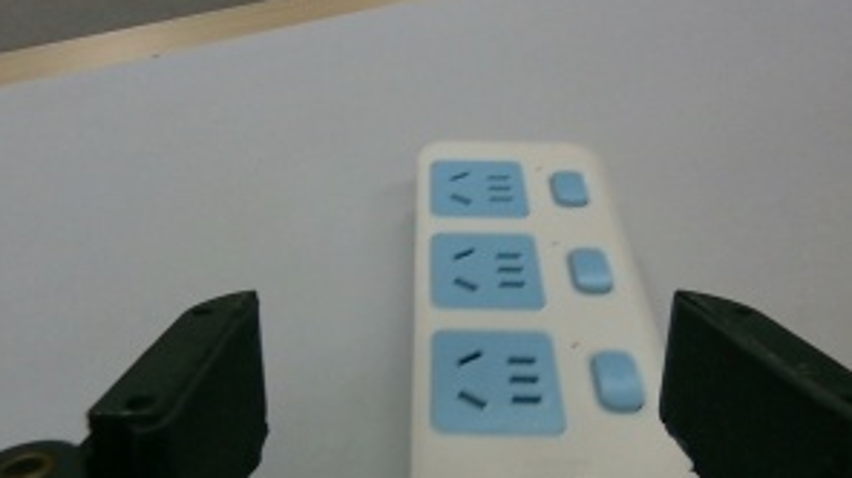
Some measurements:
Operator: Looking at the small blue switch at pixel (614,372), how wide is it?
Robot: About 1.3 cm.
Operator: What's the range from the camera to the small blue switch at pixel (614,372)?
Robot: 17.6 cm, roughly.
